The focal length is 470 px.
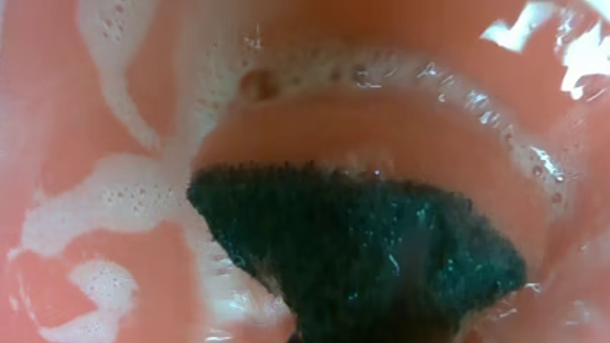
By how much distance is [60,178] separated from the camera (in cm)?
9.7

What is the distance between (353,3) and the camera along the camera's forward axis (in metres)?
0.074

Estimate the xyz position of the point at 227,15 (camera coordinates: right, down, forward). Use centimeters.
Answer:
(-1.3, -2.6, 7.8)

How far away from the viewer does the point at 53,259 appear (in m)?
0.107

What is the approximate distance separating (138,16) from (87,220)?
44mm

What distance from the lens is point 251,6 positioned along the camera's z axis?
0.077 metres

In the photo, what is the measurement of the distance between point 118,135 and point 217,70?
0.023m

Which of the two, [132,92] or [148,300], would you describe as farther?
[148,300]

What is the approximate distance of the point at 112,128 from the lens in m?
0.090

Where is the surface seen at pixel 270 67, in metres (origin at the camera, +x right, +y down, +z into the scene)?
(-0.006, -0.018, 0.082)

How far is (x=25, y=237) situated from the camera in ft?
0.344

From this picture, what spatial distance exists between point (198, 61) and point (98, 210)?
0.038m

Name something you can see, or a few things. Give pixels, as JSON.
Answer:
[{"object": "dark green sponge", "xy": [358, 243]}]

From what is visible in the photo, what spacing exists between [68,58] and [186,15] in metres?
0.023

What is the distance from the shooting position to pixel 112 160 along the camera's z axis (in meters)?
0.094

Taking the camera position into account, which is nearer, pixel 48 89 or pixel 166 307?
pixel 48 89

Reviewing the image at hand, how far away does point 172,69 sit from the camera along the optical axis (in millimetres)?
84
